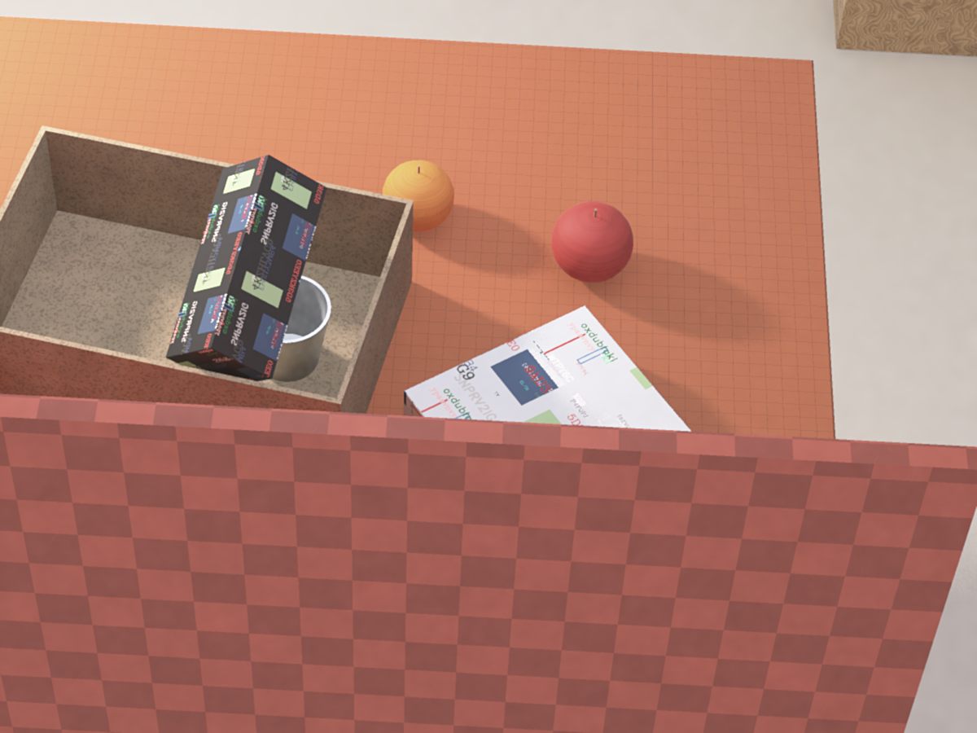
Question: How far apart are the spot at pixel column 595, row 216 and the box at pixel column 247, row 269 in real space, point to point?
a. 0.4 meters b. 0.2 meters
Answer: a. 0.4 meters

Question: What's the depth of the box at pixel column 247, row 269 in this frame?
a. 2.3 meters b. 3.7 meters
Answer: a. 2.3 meters

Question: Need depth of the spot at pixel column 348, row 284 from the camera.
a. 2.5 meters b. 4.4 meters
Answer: a. 2.5 meters

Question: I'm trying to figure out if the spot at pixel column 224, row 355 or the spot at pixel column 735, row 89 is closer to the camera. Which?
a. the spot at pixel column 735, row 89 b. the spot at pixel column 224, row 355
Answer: b. the spot at pixel column 224, row 355

